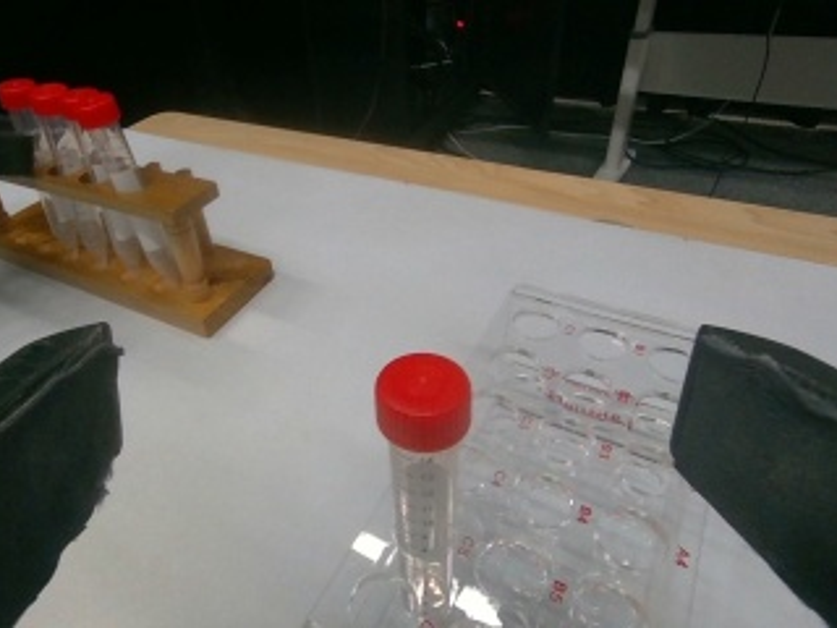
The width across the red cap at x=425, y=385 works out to 1.9 cm.
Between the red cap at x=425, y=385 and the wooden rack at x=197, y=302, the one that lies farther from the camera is the wooden rack.
